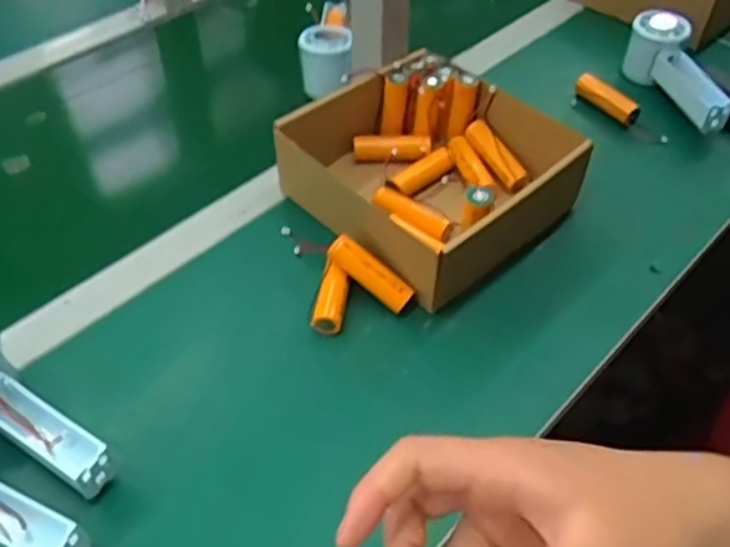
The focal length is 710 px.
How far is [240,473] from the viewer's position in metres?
0.510

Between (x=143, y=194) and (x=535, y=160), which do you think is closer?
(x=535, y=160)

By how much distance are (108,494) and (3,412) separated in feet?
0.281

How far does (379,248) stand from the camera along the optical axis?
1.808ft

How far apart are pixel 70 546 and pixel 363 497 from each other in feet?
0.658

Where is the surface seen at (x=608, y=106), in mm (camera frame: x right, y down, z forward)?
(246, -169, 715)

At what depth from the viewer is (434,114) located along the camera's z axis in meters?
0.641

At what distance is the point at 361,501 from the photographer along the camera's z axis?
0.300 metres

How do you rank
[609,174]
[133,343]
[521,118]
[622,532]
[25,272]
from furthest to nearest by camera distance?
[25,272], [609,174], [521,118], [133,343], [622,532]

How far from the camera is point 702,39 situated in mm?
868

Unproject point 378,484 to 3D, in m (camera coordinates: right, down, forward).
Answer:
(0.006, 0.090, 0.302)

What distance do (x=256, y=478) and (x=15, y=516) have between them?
15.6 centimetres

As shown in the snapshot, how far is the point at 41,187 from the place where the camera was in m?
1.096

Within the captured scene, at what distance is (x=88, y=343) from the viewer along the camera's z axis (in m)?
0.511

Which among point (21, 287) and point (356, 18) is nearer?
point (356, 18)

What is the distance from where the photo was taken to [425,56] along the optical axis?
646 millimetres

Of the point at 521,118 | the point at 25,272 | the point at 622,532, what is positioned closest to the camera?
the point at 622,532

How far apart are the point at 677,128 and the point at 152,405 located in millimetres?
559

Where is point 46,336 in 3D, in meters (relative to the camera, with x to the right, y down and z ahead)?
(-0.250, 0.049, 0.560)

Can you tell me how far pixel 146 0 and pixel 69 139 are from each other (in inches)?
12.69

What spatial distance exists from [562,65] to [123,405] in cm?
55.7

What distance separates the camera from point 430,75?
644 mm

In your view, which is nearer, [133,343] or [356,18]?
[133,343]
